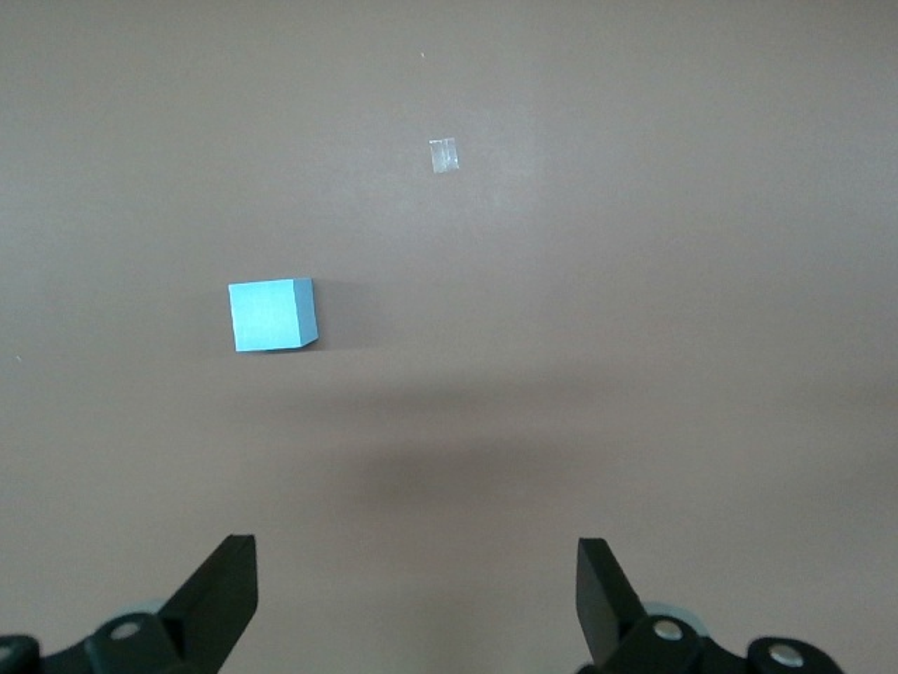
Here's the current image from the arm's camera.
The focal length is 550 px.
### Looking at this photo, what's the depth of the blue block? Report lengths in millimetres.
About 487mm

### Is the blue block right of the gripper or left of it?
Left

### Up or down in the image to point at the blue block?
Up

